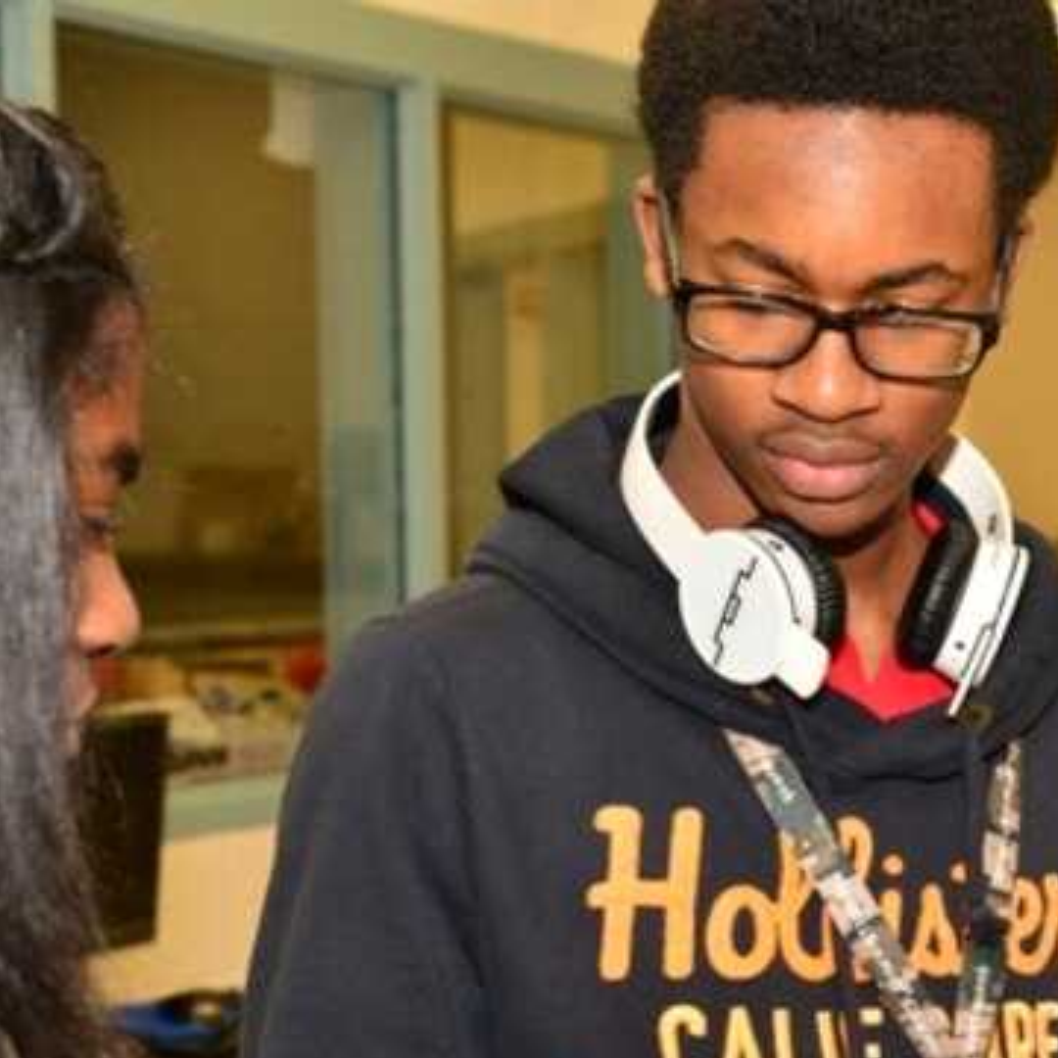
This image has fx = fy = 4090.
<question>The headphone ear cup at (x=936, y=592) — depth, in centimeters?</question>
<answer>approx. 171.6 centimeters</answer>
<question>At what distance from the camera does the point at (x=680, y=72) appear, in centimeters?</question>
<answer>approx. 168.4 centimeters</answer>
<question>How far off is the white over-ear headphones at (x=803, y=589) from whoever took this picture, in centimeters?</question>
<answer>approx. 165.0 centimeters</answer>
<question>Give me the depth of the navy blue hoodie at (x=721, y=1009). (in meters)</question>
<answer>approx. 1.646 meters</answer>
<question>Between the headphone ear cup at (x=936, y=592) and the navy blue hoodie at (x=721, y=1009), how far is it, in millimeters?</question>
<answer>approx. 205 millimeters</answer>
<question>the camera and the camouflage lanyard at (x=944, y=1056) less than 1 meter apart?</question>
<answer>no</answer>
